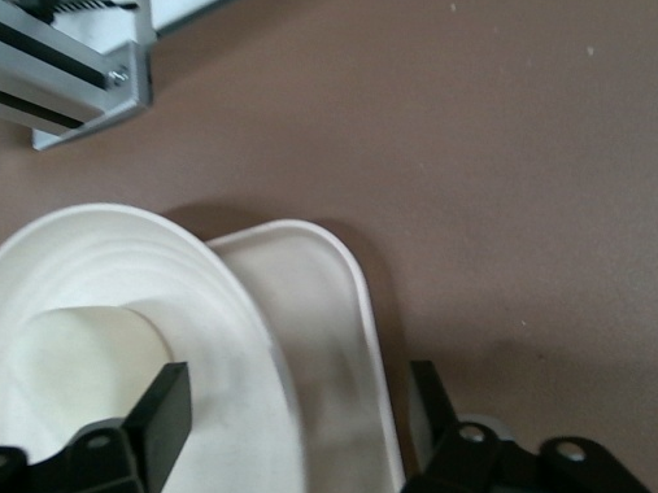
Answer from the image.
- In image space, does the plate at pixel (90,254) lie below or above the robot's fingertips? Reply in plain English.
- The plate at pixel (90,254) appears above the robot's fingertips in the picture.
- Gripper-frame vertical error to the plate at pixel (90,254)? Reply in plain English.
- The gripper should go 0.025 m up.
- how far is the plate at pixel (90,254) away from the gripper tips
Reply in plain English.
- It's 0.128 m.
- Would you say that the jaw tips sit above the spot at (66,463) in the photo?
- Yes.
